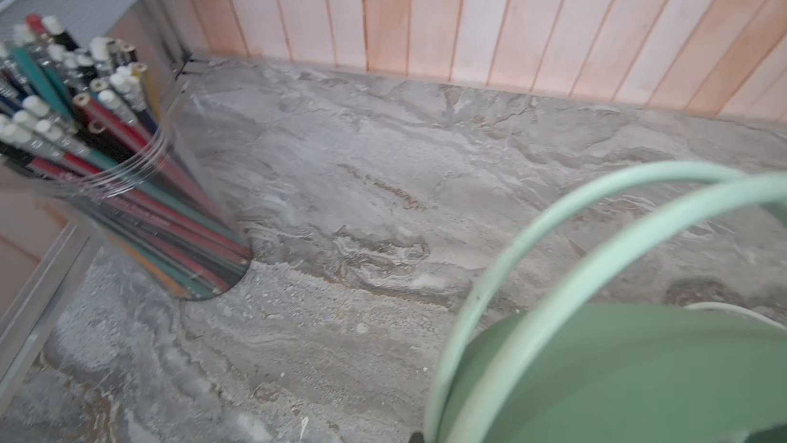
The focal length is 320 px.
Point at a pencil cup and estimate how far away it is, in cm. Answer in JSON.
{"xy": [147, 203], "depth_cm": 21.8}
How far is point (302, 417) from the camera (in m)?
0.270
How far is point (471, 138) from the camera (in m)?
0.451
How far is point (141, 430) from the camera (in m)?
0.254
